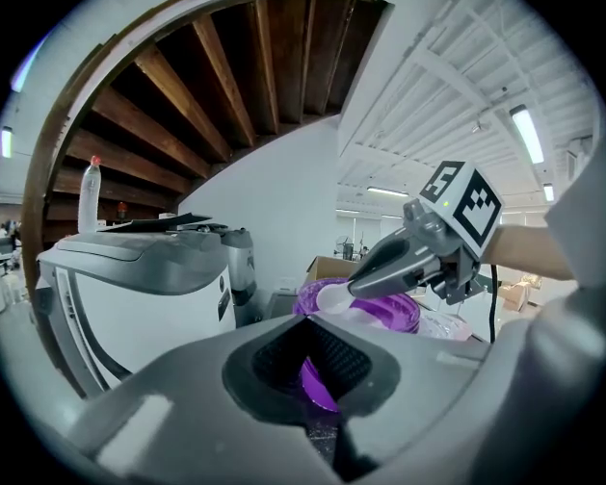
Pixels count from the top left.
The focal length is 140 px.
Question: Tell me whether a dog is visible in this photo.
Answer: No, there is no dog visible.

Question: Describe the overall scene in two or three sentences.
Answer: A wide fisheye view shows an indoor workspace with a white beamed ceiling, bright strip lights and the underside of a wooden staircase. A grey gripper fills the foreground, and another grey gripper with a black-and-white marker cube is held near a purple container on the right. A grey and white machine with a clear bottle on top stands on the left.

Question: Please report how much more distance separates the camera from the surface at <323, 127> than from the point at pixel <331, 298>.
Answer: 1139 millimeters.

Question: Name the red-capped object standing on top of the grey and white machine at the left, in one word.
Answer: Bottle

